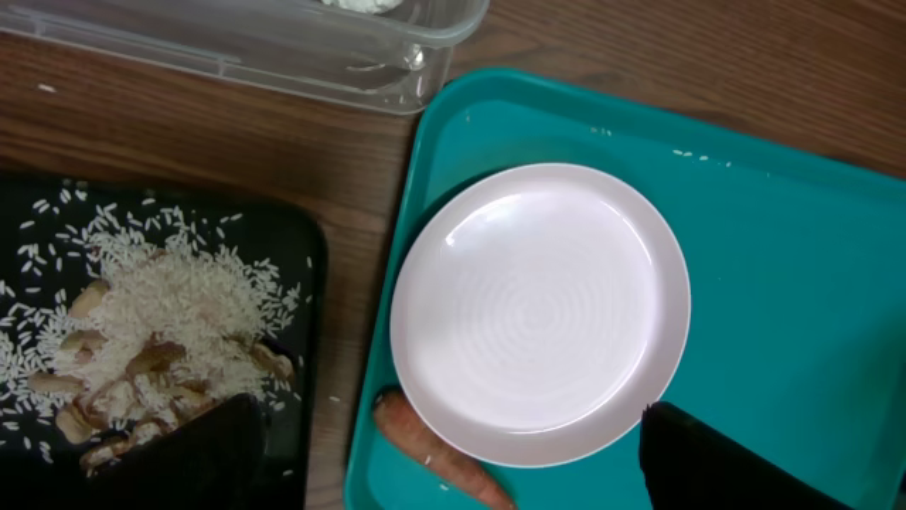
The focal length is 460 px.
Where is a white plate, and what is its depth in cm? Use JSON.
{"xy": [542, 302], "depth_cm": 29.0}
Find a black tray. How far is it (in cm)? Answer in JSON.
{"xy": [275, 234], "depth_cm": 25.8}
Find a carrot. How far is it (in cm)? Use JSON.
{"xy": [404, 429], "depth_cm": 26.6}
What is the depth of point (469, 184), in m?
0.274
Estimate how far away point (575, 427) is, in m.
0.302
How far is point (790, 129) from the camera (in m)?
0.309
